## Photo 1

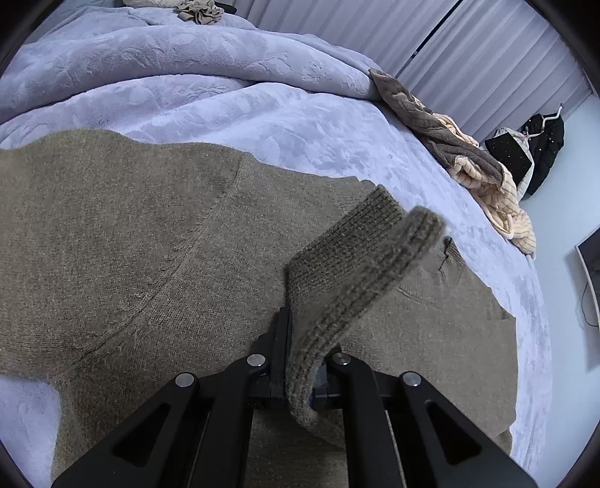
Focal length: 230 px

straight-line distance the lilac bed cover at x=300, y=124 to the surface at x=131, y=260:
204 mm
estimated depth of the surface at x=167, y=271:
97 mm
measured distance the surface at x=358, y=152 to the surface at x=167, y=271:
226 mm
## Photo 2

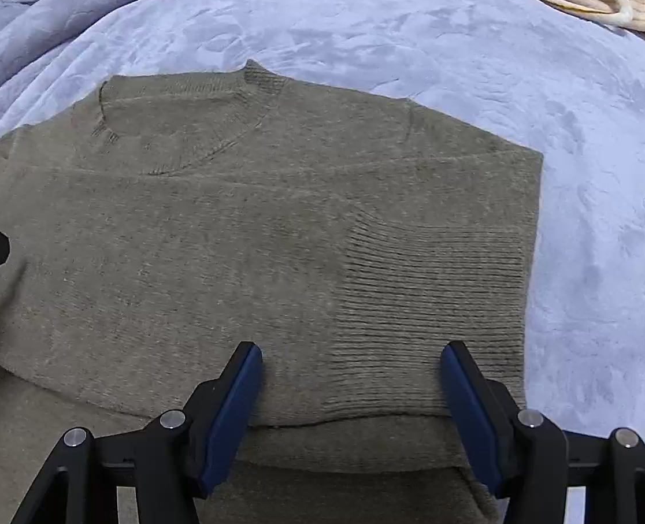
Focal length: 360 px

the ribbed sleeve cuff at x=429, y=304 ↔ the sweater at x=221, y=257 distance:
92 mm
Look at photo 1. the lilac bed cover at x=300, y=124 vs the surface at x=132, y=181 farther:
the lilac bed cover at x=300, y=124
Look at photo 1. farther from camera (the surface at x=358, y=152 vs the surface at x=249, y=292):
the surface at x=358, y=152
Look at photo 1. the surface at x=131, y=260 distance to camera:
89 mm
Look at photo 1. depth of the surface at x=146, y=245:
95 mm
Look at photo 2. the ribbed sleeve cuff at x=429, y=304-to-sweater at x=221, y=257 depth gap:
24 mm
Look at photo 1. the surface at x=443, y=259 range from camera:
209 mm
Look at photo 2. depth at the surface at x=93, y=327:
149 mm
